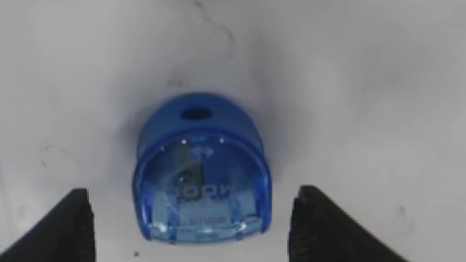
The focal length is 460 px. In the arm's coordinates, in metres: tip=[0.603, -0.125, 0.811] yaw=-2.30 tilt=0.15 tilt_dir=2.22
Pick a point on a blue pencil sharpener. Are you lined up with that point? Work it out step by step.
Blue pencil sharpener: pixel (203, 169)
Where the gripper would land: (189, 201)
Error right in the image ≈ 0.004 m
Error up in the image ≈ 0.013 m
Image right, in the arm's axes = (cos(yaw), sin(yaw)) = (cos(-2.30), sin(-2.30)) = (-0.666, -0.746)
Image up, in the arm's axes = (-sin(yaw), cos(yaw)) = (0.746, -0.666)
Move = error right · image right + error up · image up = 0.004 · (-0.666, -0.746) + 0.013 · (0.746, -0.666) = (0.007, -0.012) m
Target = tip + move = (0.603, -0.125) + (0.007, -0.012) = (0.610, -0.137) m
Length of the move = √(0.007² + (-0.012)²) = 0.014 m
Lined up (within 0.02 m)? 0.014 < 0.02, so yes
